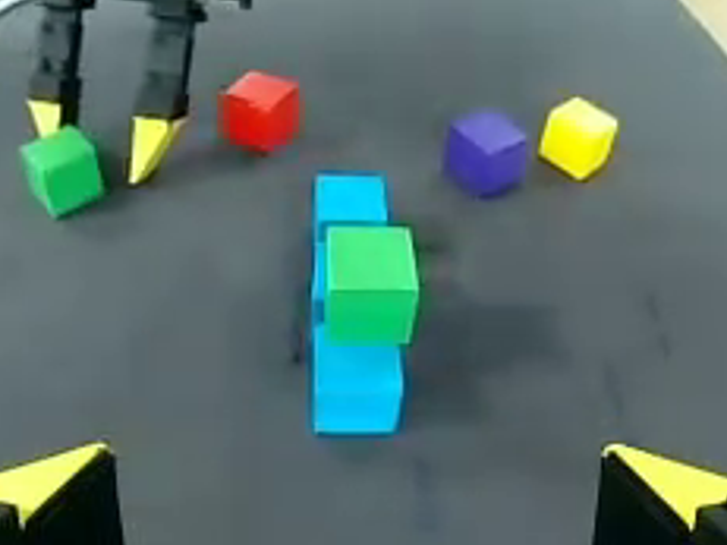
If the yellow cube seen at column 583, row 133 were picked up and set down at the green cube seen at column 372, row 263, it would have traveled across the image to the left.
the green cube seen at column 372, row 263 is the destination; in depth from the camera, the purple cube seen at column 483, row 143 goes closer
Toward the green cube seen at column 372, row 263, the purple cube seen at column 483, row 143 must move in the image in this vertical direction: down.
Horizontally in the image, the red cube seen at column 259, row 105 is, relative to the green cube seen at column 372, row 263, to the left.
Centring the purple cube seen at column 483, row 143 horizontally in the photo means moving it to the left.
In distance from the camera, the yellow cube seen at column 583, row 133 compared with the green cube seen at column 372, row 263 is farther.
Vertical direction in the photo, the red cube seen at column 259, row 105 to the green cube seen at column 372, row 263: down.
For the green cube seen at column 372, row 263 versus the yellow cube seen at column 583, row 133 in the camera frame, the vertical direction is down.
